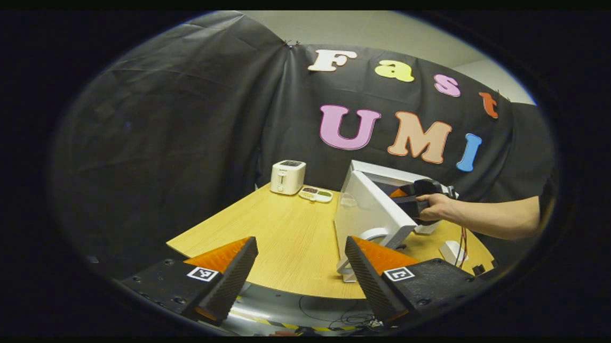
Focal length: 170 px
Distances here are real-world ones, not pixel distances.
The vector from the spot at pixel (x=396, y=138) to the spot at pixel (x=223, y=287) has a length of 92.2 centimeters.
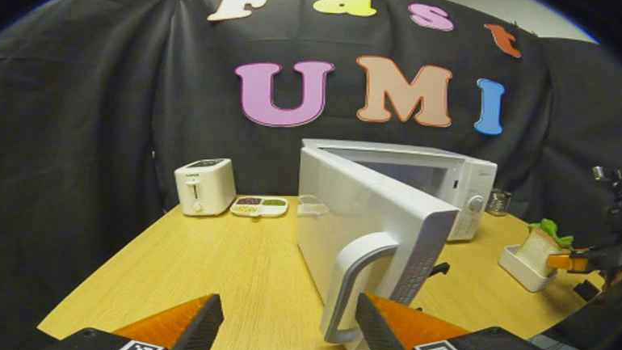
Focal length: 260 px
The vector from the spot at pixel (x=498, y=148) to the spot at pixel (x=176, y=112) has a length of 117.9 centimeters.
